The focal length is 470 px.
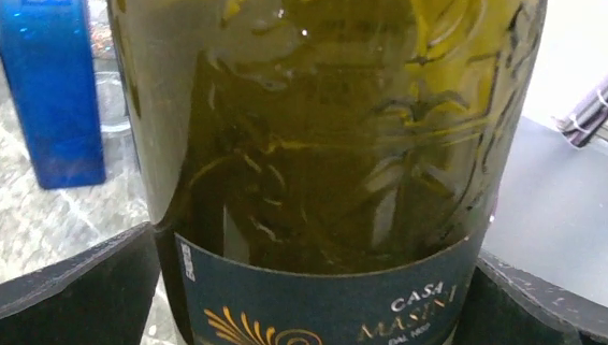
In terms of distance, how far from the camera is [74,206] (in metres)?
0.441

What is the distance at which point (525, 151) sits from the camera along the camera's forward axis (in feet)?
2.239

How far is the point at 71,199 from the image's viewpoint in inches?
17.53

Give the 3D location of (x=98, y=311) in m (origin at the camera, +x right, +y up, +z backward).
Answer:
(-0.044, -0.030, -0.100)

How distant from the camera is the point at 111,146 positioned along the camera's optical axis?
49.4 cm

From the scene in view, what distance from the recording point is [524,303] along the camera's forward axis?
9.0 centimetres

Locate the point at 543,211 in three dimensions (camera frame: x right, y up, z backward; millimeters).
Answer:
(322, -52, -614)

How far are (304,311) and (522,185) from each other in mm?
626

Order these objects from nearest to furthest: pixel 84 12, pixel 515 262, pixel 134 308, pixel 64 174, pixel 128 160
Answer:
pixel 134 308 < pixel 84 12 < pixel 64 174 < pixel 128 160 < pixel 515 262

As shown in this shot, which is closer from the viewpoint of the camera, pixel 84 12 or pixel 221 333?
pixel 221 333

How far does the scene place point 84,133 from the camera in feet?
1.319

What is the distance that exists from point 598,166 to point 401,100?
776 millimetres

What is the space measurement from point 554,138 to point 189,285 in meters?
0.765

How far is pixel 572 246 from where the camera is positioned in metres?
0.587

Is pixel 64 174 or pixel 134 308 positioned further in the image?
pixel 64 174

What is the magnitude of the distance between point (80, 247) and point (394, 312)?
397 mm

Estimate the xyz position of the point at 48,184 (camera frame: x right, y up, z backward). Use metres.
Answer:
(-0.239, -0.011, -0.438)

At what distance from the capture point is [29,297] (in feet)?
0.270

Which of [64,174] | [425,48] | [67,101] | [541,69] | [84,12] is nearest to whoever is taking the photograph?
[425,48]

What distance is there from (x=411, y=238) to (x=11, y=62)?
1.111 feet

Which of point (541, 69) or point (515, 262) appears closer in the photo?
point (515, 262)

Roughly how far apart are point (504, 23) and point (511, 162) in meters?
0.632

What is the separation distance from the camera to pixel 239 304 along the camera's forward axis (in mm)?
86
